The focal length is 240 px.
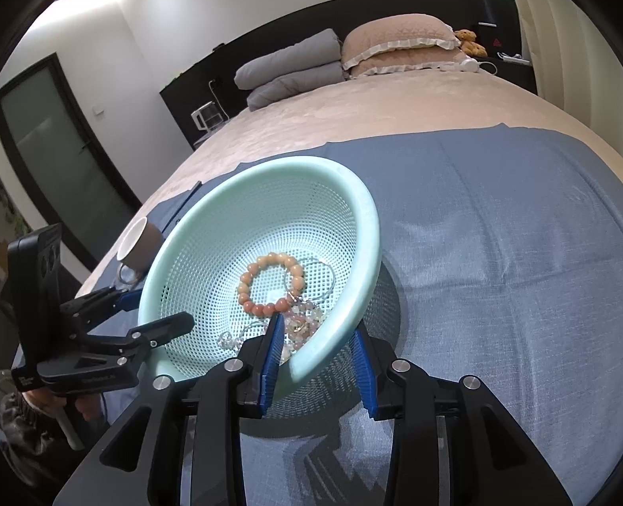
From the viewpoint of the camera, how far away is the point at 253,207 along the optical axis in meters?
0.23

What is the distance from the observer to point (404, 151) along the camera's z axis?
321 mm

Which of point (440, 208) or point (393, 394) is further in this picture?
point (440, 208)

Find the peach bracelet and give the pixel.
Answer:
(270, 283)

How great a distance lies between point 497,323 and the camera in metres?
0.13

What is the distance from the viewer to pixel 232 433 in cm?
4.8

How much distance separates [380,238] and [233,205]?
0.529 ft

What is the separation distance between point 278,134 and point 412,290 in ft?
1.89

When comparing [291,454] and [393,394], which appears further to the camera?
[291,454]

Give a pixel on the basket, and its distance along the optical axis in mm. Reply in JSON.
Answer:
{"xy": [202, 249], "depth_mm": 229}

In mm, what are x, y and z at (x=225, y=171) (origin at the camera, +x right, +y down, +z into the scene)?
(-206, -197, 538)

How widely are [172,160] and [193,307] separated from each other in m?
2.20

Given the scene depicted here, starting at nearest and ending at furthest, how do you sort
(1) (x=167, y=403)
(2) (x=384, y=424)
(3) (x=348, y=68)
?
1. (1) (x=167, y=403)
2. (2) (x=384, y=424)
3. (3) (x=348, y=68)

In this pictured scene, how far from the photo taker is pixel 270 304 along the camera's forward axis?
198mm

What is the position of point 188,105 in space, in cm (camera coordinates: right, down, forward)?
(-108.9, -131.4, 167.1)

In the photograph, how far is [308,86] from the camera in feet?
3.54

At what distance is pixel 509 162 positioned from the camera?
227 millimetres

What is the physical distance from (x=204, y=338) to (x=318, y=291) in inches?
4.31

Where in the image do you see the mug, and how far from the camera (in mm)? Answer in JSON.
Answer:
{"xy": [138, 242], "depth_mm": 343}

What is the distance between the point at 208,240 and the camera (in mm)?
231
